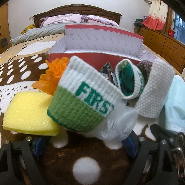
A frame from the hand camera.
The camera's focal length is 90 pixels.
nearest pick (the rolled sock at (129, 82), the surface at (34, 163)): surface at (34, 163)
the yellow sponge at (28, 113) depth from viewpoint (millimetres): 66
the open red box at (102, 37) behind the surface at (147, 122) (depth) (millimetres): 149
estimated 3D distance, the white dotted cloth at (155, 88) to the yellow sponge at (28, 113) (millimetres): 145
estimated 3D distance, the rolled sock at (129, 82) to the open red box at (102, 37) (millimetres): 225
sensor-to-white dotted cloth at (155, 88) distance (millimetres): 89
